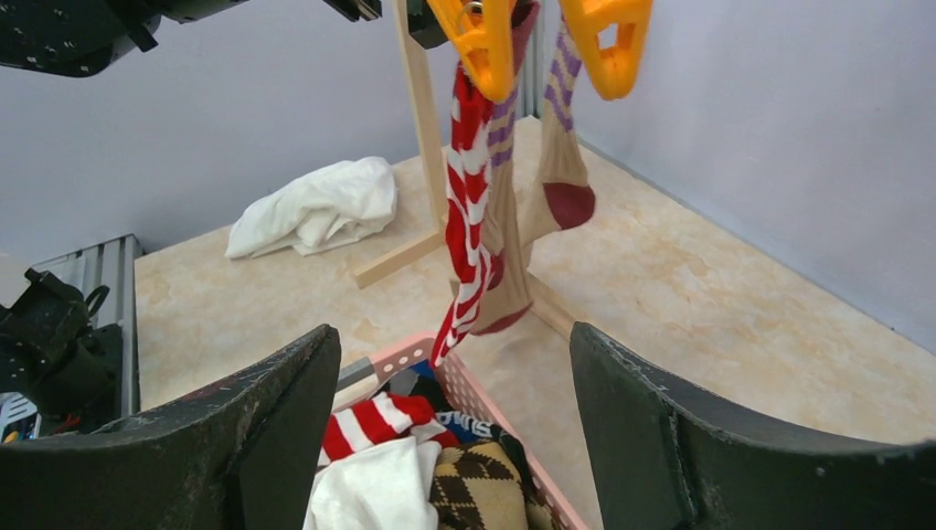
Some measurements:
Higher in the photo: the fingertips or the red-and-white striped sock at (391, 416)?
the fingertips

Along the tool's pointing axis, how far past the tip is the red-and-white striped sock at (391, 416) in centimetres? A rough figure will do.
7 cm

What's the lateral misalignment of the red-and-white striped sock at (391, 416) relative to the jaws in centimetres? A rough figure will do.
5 cm to the left

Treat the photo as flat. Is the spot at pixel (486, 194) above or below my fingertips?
above

